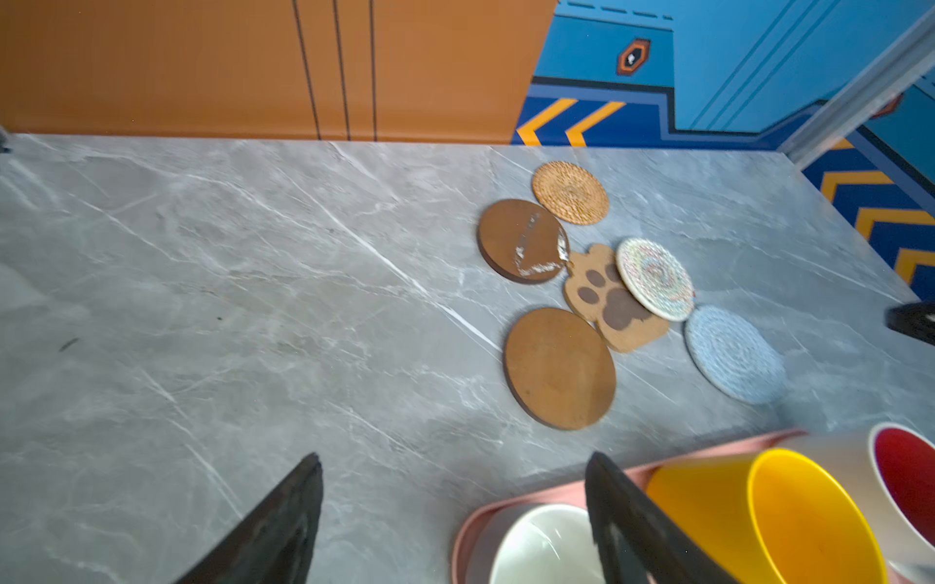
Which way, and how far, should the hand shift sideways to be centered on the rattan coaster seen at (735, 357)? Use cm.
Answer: 31.1cm to the right.
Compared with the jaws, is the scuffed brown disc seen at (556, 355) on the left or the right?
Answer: Right.
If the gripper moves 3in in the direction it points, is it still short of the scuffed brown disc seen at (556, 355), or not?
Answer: Yes.
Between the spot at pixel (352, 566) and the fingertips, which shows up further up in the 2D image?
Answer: The fingertips.
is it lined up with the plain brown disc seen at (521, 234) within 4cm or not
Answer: No.
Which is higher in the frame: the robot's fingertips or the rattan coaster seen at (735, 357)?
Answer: The rattan coaster seen at (735, 357).
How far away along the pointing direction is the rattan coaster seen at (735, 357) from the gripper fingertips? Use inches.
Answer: About 8.8in.
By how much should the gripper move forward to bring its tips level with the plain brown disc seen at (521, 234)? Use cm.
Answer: About 30.2cm.
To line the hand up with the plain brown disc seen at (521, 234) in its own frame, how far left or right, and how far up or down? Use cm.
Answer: 8.0cm to the right, 3.2cm down.
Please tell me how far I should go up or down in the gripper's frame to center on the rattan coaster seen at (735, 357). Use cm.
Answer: 14.0cm down.
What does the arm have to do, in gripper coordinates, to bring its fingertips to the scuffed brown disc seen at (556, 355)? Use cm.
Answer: 9.9cm to the right, 10.8cm down, 18.9cm forward.
